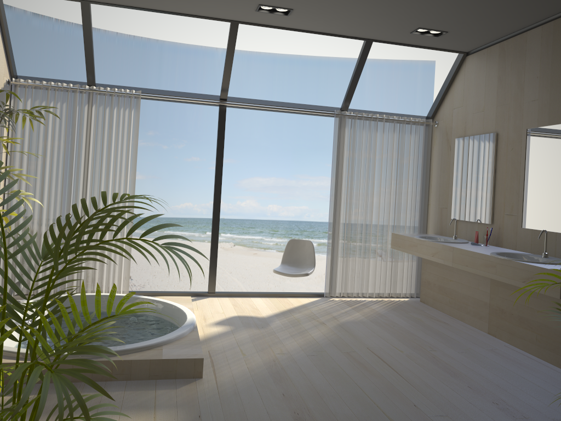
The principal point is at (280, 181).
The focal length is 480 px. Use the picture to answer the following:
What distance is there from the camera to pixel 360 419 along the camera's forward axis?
8.48 feet

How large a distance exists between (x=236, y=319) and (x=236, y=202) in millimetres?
11229

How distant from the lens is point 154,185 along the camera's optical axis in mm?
14943

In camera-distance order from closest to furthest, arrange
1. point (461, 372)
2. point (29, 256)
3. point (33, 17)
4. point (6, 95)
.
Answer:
point (6, 95)
point (461, 372)
point (29, 256)
point (33, 17)

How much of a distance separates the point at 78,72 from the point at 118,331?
39.0 ft

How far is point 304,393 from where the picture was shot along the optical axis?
9.43ft

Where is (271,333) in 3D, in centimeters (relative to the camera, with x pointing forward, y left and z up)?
(402, 7, -126)

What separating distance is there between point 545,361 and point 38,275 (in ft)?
14.7

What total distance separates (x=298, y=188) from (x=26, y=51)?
871 centimetres

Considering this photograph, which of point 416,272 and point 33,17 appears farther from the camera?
point 33,17

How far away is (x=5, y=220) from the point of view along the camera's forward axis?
2730 millimetres

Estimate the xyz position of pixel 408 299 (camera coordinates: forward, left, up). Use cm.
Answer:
(565, -149, -137)

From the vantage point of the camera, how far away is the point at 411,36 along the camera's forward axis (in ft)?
15.5

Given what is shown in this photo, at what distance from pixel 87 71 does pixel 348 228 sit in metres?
3.19

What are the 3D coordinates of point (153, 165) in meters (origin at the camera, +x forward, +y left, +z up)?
(14.93, 3.90, 0.48)

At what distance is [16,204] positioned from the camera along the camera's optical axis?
61.1 inches

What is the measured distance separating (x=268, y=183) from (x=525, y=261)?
12.4m

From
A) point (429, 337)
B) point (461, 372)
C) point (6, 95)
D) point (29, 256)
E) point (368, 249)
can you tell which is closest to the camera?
point (6, 95)

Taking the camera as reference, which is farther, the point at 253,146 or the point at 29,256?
the point at 253,146

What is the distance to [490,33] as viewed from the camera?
451 centimetres

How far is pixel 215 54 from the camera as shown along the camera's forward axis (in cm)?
1544

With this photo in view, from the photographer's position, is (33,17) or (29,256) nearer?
(29,256)

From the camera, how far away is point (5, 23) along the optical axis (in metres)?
4.38
